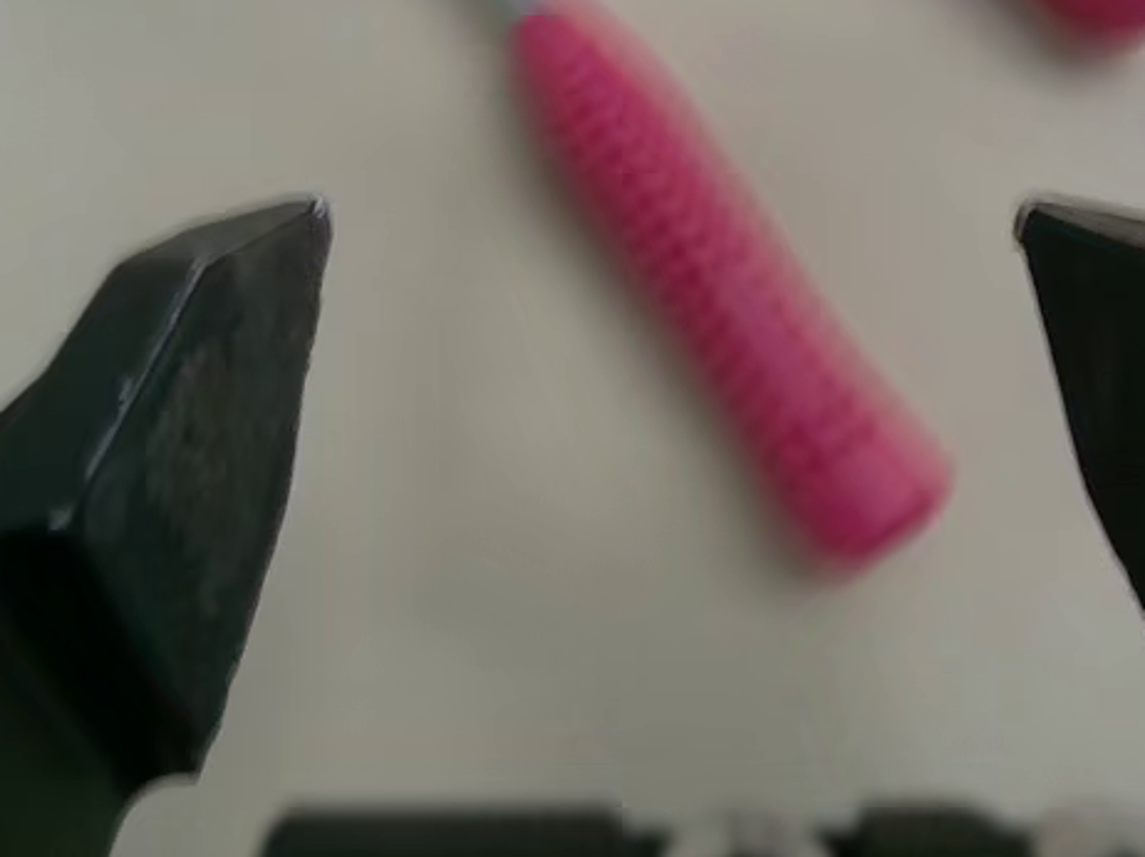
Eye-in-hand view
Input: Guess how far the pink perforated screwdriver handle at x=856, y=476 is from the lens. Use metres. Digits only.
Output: 0.131
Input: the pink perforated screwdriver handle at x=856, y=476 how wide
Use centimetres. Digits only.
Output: 2.1
